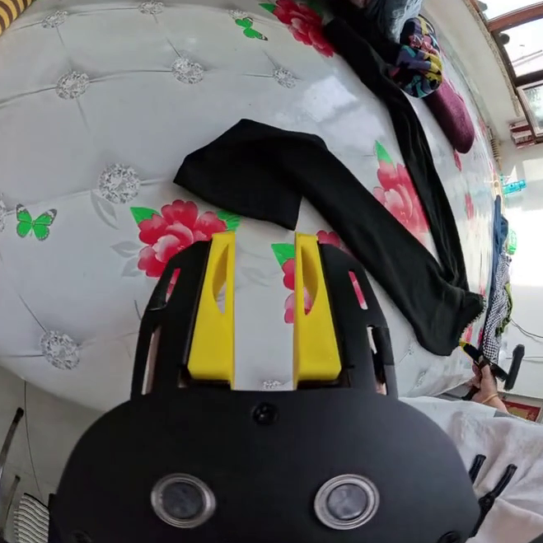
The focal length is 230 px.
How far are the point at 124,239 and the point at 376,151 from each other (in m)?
0.382

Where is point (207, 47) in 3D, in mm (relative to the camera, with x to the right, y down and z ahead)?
(-78, -261, 184)

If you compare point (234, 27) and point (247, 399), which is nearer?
point (247, 399)

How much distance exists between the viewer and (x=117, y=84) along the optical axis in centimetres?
14.7

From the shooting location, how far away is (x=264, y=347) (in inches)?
9.54

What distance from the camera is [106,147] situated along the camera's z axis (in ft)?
0.507

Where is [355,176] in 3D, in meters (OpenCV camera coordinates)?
(0.116, -0.126, 0.286)

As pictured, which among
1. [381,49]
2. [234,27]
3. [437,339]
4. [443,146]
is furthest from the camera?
[443,146]

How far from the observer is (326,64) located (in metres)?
0.277

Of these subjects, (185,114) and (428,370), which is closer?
(185,114)

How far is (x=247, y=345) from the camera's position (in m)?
0.233

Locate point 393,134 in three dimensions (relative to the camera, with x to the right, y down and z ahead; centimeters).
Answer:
(24.3, -25.8, 36.4)

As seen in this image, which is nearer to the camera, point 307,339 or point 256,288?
point 307,339

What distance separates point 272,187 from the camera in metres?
0.237

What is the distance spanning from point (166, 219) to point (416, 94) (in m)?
0.600

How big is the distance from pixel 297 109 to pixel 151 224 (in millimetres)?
230

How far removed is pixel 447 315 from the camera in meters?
0.471

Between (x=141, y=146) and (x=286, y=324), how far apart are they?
0.761ft

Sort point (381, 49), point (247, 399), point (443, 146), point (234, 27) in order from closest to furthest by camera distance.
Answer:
point (247, 399), point (234, 27), point (381, 49), point (443, 146)

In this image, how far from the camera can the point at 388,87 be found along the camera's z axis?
31.7 centimetres

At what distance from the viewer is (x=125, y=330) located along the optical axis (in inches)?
6.81

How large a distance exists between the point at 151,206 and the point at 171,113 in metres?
0.097

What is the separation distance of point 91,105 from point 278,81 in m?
0.228
